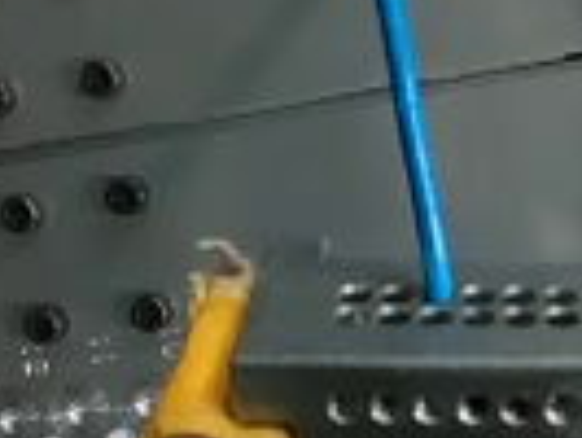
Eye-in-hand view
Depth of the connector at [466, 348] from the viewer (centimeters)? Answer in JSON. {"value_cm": 11.6}
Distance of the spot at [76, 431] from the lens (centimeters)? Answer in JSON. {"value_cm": 36.6}
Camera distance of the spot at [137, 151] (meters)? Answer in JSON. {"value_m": 0.347}
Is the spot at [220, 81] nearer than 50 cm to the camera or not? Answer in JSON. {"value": true}
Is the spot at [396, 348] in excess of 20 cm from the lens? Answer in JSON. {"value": false}
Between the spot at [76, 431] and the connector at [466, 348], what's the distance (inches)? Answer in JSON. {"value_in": 10.4}
